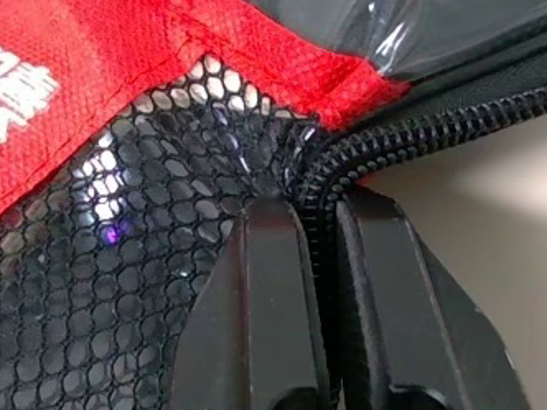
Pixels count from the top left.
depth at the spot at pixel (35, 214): 107 mm
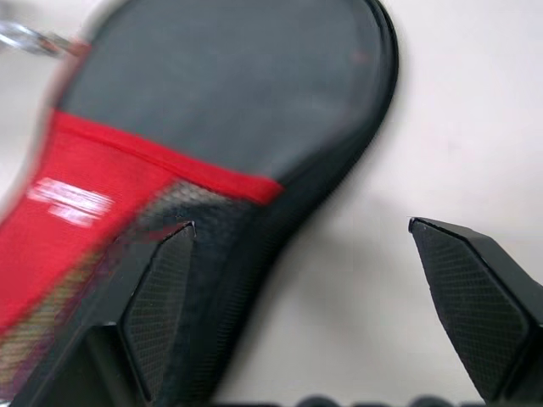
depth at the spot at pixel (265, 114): 160 mm
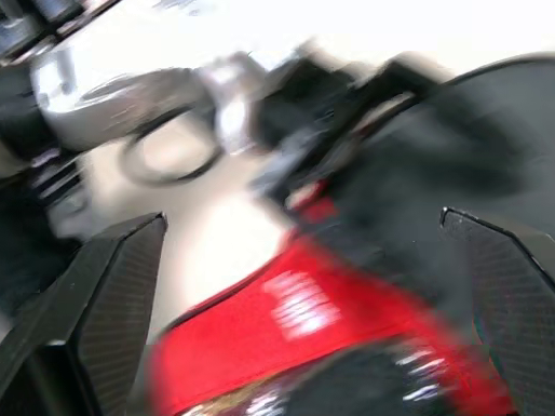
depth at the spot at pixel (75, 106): 240 mm
